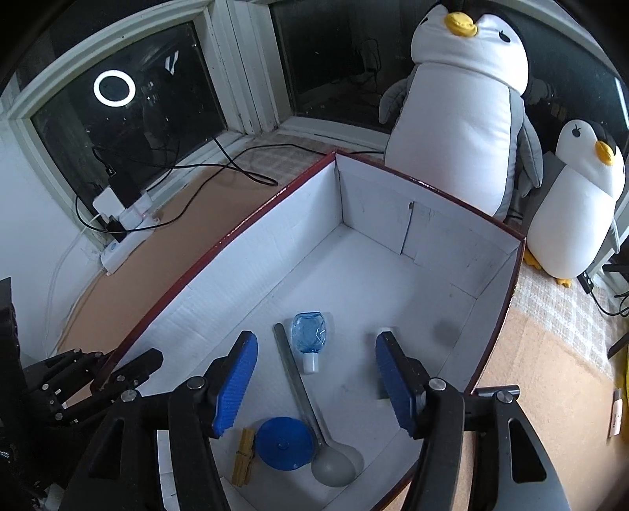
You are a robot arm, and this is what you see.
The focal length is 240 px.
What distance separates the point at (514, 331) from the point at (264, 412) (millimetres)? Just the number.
270
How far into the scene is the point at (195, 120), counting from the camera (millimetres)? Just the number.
405
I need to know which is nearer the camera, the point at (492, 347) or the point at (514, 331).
point at (492, 347)
